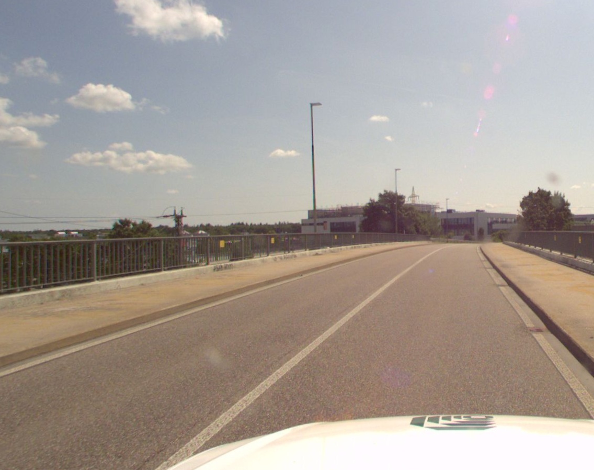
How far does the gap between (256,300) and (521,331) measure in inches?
241

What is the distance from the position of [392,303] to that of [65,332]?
523 centimetres

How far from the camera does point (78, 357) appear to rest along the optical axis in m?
7.07

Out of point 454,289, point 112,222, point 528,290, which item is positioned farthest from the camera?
point 112,222

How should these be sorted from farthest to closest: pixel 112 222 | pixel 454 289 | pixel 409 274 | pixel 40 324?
pixel 112 222 → pixel 409 274 → pixel 454 289 → pixel 40 324

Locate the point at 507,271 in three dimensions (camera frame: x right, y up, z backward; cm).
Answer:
(626, -112, -1424)

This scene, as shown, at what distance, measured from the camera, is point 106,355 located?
7.16 metres

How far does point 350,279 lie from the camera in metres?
15.0

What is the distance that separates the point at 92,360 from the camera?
6971 mm

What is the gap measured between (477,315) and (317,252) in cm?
1996

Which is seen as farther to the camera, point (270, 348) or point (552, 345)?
point (270, 348)

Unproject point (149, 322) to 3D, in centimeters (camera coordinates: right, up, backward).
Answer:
(-223, -140, -929)

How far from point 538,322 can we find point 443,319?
4.97 feet

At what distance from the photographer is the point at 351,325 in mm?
7949

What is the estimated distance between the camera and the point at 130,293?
12.2 metres

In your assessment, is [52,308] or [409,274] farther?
[409,274]

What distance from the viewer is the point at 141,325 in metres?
8.97

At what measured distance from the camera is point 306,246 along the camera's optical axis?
1060 inches

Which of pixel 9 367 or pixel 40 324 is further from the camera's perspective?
pixel 40 324

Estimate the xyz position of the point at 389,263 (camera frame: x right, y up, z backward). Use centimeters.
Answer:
(397, -122, -2162)

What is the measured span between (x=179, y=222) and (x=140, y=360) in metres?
44.4

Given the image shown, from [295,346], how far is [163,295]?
544 cm

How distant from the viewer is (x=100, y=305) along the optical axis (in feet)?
34.7
